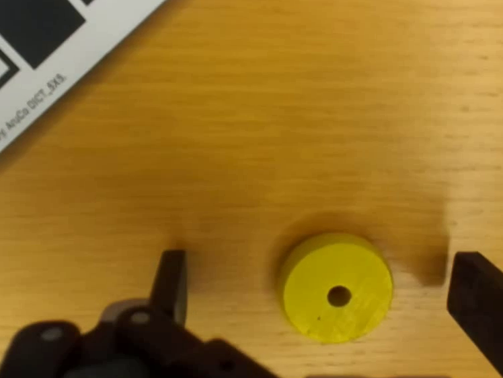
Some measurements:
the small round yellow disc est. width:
4 centimetres
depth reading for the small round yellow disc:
16 centimetres
